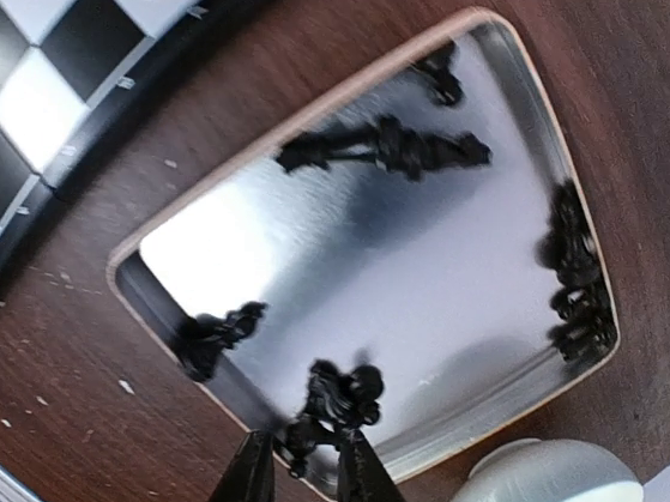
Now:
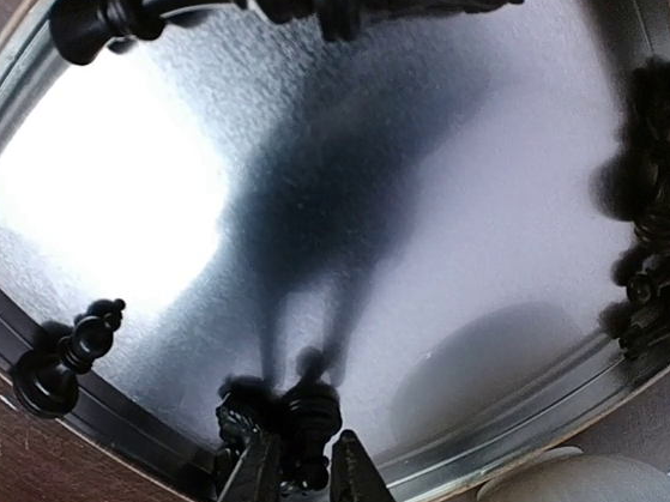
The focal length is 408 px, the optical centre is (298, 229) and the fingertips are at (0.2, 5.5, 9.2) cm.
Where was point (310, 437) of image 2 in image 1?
[366, 398]
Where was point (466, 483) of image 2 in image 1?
[462, 447]
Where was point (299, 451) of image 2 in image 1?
[360, 404]
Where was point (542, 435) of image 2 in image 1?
[512, 413]
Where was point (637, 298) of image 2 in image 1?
[564, 317]
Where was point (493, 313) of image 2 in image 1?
[479, 337]
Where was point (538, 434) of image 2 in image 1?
[509, 412]
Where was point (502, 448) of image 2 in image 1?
[486, 423]
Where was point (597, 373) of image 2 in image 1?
[547, 372]
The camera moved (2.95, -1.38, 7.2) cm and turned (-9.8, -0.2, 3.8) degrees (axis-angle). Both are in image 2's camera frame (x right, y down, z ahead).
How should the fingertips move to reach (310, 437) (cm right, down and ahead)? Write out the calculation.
In image 1: (366, 398)
Lens distortion: large, but it has little effect on this depth
Without the rotation = (366, 398) rotated by (9.8, 0.2, -3.8) degrees = (372, 317)
Disparity in y = 317 - 437 = -120 px
Pixels from centre = 317 - 229 = 88 px
Depth = (focal length * move down - pixels from centre * move ahead) / disparity = (408 * (-1.38) - 88 * 7.2) / (-120) = (-563.04 - 633.6) / (-120) = -1196.64 / (-120) = 10.0 cm
Right of the camera ≈ 0.3 cm
Down from the camera ≈ 5.6 cm
From the fingertips = (right, down, depth) - fingertips = (0.3, 5.6, 10.0) - (0.2, 5.5, 9.2) = (0.1, 0.1, 0.8) cm
Between the fingers? maybe
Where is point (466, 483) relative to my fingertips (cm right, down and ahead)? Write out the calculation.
In image 1: (462, 447)
Lens distortion: large, but it has little effect on this depth
Without the rotation = (462, 447) rotated by (9.8, 0.2, -3.8) degrees = (463, 354)
Disparity in y = 354 - 483 = -129 px
Pixels from centre = 354 - 229 = 125 px
Depth = (focal length * move down - pixels from centre * move ahead) / disparity = (408 * (-1.38) - 125 * 7.2) / (-129) = (-563.04 - 900) / (-129) = -1463.04 / (-129) = 11.3 cm
Right of the camera ≈ 5.8 cm
Down from the camera ≈ 8.7 cm
From the fingertips = (right, down, depth) - fingertips = (5.8, 8.7, 11.3) - (0.2, 5.5, 9.2) = (5.6, 3.2, 2.1) cm
Between the fingers? no
